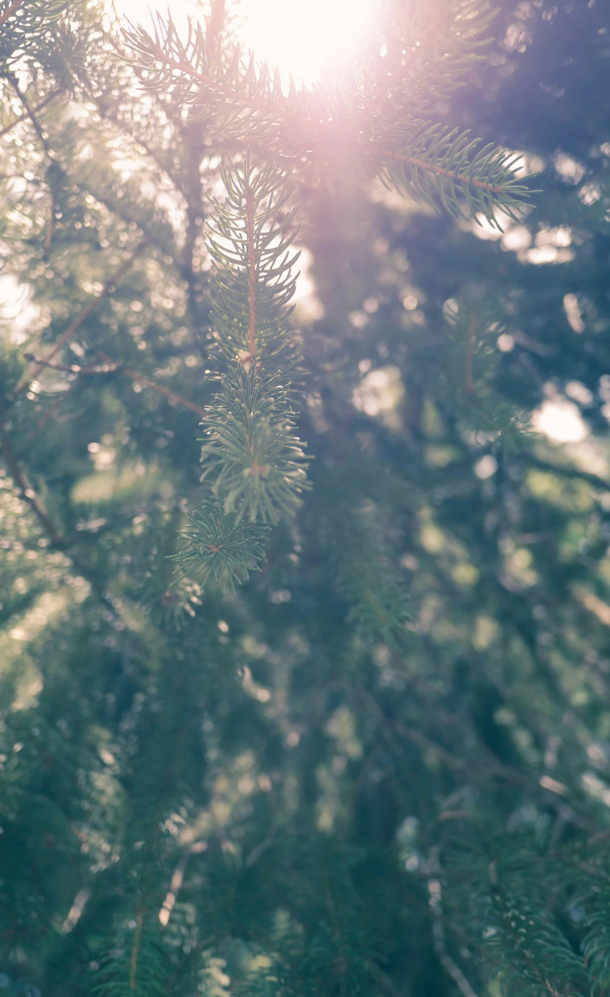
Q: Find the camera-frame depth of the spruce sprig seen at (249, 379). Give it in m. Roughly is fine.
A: 0.23 m
